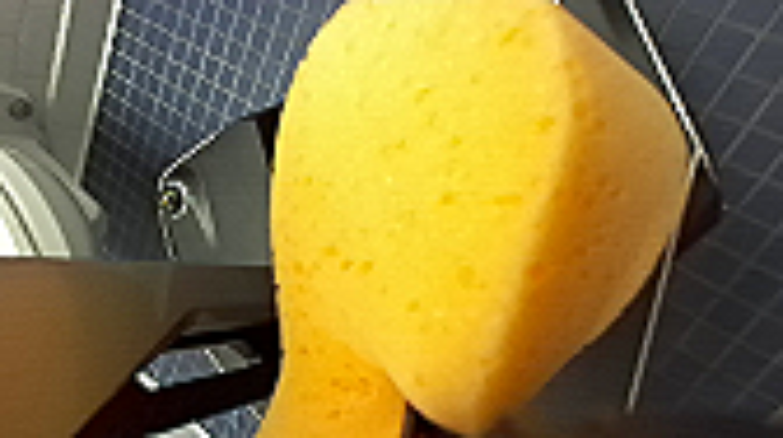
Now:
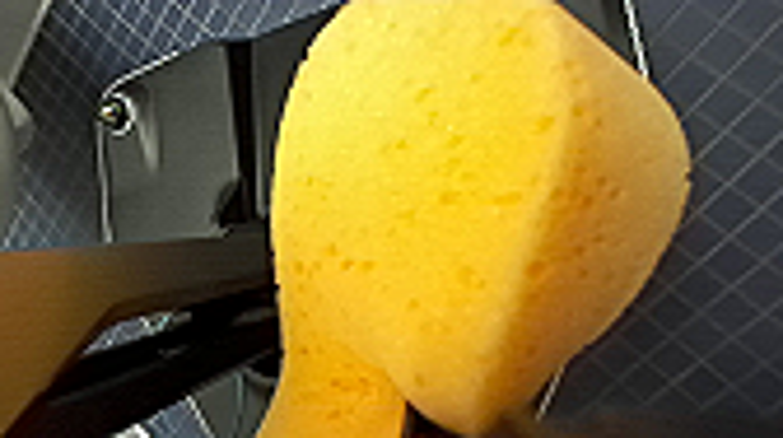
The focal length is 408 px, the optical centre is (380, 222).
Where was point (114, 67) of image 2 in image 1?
[163, 147]
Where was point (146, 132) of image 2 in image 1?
[201, 211]
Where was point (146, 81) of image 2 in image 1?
[195, 164]
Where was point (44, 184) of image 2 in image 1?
[120, 259]
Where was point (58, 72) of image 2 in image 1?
[116, 160]
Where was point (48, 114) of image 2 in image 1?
[115, 199]
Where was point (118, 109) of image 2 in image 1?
[174, 196]
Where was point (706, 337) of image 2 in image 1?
out of view
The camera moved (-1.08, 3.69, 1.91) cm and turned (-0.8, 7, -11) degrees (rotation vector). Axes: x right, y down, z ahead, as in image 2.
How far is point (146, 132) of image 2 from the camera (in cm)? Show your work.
Same point in image 1: (201, 211)
Lens distortion: small
Without the rotation = (201, 211) rotated by (0.8, -7, 11) degrees = (144, 163)
Shift in y = 163 - 132 = 31 px
Pixels from centre = 163 - 222 = -59 px
Depth = (focal length * move down - pixels from centre * move ahead) / shift = (408 * 3.69 - (-59) * 1.91) / 31 = (1505.52 - (-112.69)) / 31 = 1618.21 / 31 = 52.2 cm
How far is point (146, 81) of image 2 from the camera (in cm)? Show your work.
Same point in image 1: (195, 164)
Lens distortion: small
Without the rotation = (195, 164) rotated by (0.8, -7, 11) degrees = (147, 113)
Shift in y = 113 - 81 = 32 px
Pixels from centre = 113 - 222 = -109 px
Depth = (focal length * move down - pixels from centre * move ahead) / shift = (408 * 3.69 - (-109) * 1.91) / 32 = (1505.52 - (-208.19)) / 32 = 1713.71 / 32 = 53.6 cm
